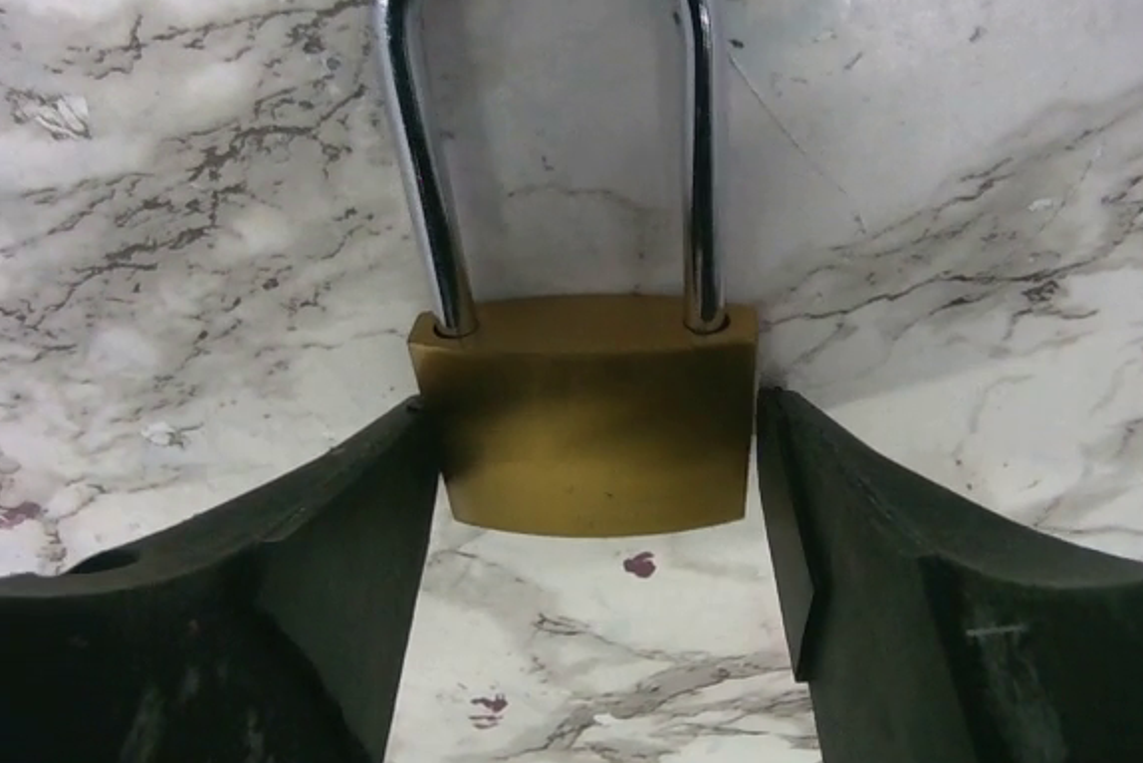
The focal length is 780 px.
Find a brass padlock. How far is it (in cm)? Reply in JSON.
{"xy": [594, 411], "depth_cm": 13.0}
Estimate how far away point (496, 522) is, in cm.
14.7
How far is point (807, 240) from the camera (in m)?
0.13
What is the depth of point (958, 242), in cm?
12.8
